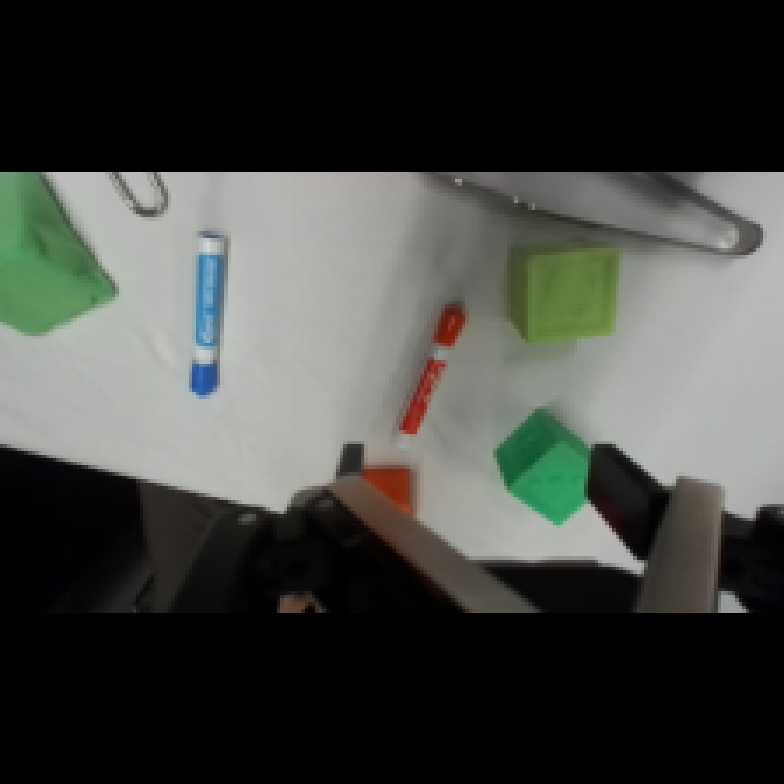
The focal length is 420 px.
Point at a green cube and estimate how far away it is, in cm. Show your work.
Position in the image: (544, 467)
Opposite edges: (514, 435), (583, 504)
Size in the image = √((583 - 514)² + (504 - 435)²) = 98 px
Physical size ≈ 7.2 cm
Depth = focal length · physical size / size in the image = 420 · 7.2 / 98 = 30.9 cm
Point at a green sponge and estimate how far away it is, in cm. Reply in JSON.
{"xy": [43, 264], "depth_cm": 27.0}
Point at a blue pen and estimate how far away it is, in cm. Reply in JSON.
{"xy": [208, 313], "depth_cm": 29.9}
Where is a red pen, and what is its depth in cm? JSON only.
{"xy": [432, 372], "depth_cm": 31.9}
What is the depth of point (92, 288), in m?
0.30
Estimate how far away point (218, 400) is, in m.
0.35
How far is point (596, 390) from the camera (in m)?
0.34
